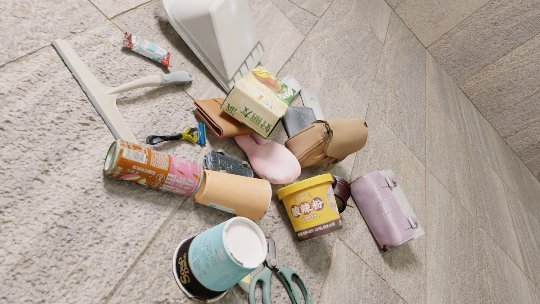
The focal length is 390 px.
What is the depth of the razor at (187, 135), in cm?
70.6
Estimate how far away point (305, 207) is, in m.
0.74
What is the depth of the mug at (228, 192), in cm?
69.3
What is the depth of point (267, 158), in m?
0.81
